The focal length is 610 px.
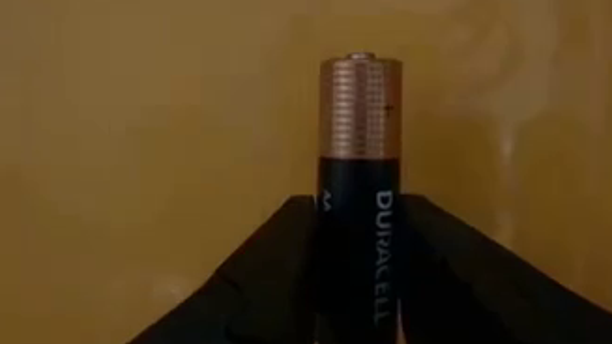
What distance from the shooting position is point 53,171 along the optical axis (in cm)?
12.9

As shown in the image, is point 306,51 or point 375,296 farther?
point 306,51

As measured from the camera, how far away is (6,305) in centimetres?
13.5

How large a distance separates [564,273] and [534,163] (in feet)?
0.08

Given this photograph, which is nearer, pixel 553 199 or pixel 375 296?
pixel 375 296

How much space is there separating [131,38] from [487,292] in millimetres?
87

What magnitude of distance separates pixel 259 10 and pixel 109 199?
5.1 cm

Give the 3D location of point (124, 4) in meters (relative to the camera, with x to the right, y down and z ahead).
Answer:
(-0.037, -0.034, 0.121)

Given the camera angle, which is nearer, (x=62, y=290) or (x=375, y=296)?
(x=375, y=296)

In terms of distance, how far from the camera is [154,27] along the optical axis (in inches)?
4.78

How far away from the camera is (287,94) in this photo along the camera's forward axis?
12.1 cm

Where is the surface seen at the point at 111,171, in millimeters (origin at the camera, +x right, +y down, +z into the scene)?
(-41, 0, 128)

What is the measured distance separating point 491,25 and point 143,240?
8.3 cm

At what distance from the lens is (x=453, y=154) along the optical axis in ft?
0.40

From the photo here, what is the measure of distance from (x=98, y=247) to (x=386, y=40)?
75 mm

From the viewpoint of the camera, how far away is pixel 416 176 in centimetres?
12.2

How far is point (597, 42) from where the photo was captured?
0.11m

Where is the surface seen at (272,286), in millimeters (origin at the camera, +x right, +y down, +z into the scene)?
(-4, 13, 71)

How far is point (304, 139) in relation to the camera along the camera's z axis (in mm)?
123

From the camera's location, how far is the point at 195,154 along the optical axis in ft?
0.41

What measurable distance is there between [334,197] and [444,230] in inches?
0.73
